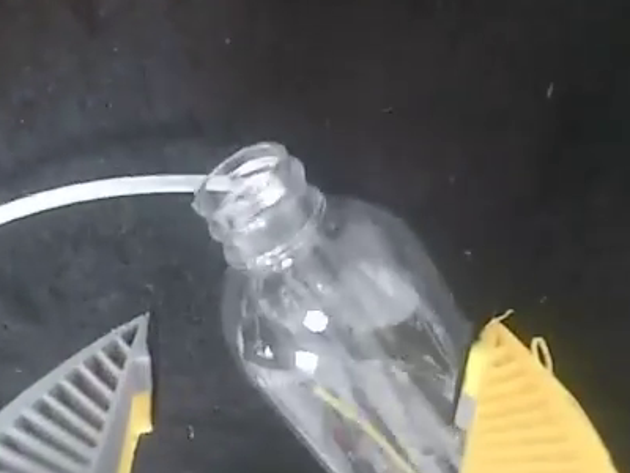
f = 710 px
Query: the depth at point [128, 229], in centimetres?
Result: 16.6
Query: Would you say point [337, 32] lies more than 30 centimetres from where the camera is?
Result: No.
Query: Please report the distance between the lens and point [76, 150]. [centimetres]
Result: 15.7
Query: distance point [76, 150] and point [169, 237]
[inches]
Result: 1.2
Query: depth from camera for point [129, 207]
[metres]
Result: 0.164
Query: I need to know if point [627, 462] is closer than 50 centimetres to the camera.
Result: Yes.
